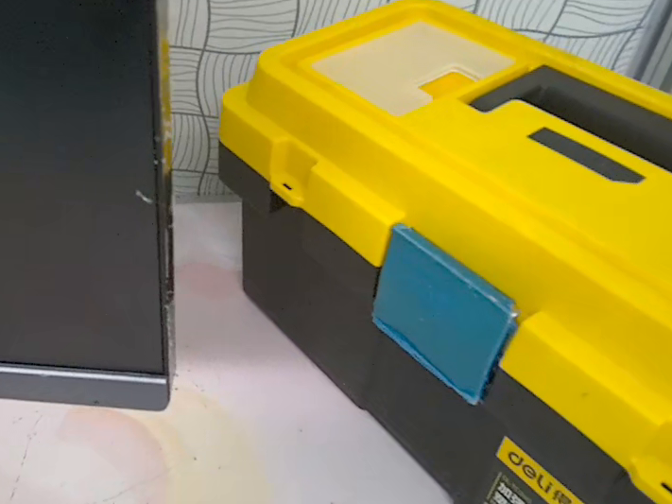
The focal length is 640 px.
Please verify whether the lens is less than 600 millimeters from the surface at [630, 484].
Yes
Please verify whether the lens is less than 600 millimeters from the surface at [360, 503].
Yes
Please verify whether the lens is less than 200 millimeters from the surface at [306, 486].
No
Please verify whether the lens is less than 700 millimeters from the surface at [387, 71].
Yes
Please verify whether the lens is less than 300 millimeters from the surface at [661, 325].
Yes
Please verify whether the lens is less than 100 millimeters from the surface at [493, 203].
No
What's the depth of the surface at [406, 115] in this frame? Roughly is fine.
About 335 millimeters
